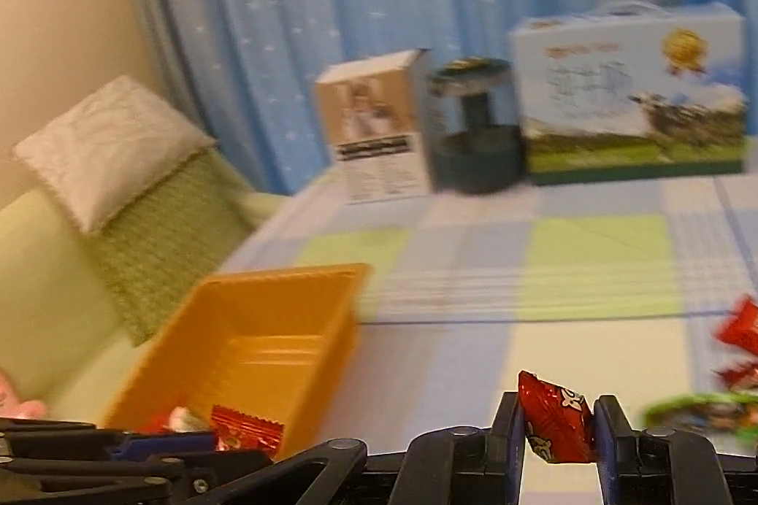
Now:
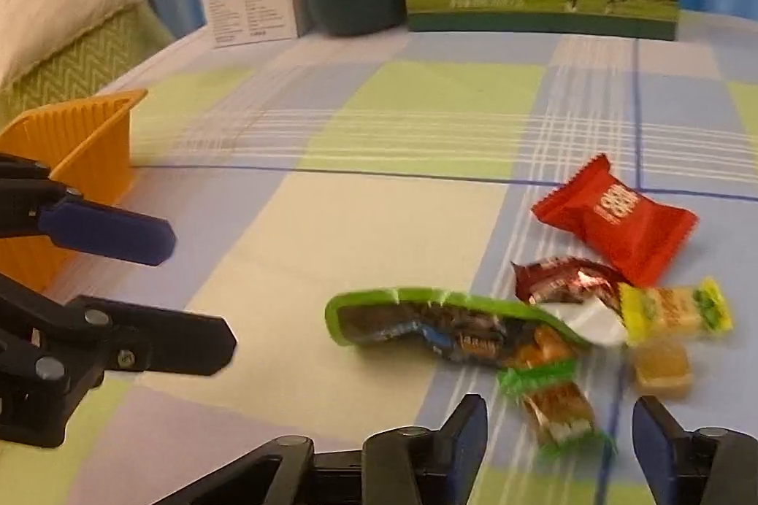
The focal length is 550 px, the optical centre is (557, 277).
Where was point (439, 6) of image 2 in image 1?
[557, 165]
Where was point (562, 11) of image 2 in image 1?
[658, 161]
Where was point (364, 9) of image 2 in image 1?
[495, 171]
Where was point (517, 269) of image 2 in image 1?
[720, 374]
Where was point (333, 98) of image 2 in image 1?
[511, 257]
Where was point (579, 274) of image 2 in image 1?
[757, 372]
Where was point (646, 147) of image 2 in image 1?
out of view
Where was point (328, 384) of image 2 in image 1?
hidden
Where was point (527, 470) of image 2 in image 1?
out of view
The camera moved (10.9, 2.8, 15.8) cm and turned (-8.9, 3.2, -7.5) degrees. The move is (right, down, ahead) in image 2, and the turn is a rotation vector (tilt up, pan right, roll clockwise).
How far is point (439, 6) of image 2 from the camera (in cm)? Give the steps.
Match in image 1: (557, 165)
Lens distortion: too large to triangulate
Depth ≈ 49.5 cm
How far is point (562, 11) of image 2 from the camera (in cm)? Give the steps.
Match in image 1: (658, 161)
Lens distortion: too large to triangulate
Depth ≈ 48.6 cm
